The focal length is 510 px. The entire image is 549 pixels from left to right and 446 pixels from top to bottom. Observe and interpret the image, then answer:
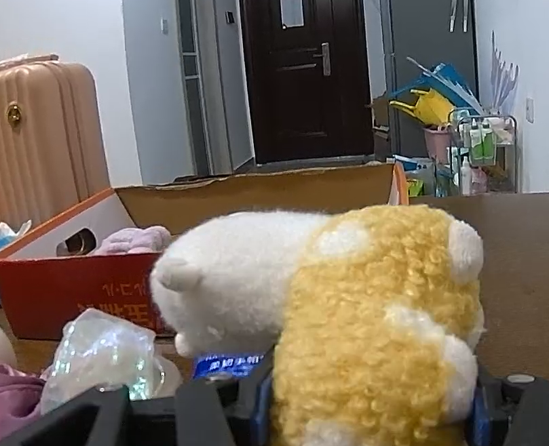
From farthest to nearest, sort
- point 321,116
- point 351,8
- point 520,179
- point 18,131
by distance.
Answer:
1. point 321,116
2. point 351,8
3. point 520,179
4. point 18,131

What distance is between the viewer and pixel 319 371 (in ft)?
0.34

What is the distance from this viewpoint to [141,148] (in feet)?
9.75

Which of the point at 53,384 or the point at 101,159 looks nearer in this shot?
the point at 53,384

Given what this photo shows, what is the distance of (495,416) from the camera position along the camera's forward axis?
0.09 m

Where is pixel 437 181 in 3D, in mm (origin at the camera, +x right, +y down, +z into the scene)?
(854, -224, 2572)

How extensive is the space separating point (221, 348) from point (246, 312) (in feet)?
0.06

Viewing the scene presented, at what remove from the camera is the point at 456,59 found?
109.64 inches

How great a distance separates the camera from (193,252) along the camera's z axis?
0.523ft

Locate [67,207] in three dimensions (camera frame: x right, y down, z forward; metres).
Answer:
(-0.267, -0.021, 0.610)

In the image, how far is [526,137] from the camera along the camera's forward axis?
174.0 cm

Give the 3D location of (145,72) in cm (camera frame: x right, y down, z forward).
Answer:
(-83.1, -92.7, 300.9)

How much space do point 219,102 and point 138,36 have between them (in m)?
1.32

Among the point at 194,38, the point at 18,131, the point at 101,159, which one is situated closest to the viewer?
the point at 18,131

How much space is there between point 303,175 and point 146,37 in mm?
2848

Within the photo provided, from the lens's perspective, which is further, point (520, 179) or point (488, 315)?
point (520, 179)

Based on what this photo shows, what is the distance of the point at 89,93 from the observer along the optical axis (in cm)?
66.0

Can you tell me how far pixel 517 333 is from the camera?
295 mm

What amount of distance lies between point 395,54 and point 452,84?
827mm

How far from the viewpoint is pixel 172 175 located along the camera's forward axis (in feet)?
11.16

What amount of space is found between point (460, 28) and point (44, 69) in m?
2.73

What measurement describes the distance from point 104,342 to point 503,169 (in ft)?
6.69

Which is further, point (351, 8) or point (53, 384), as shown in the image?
point (351, 8)
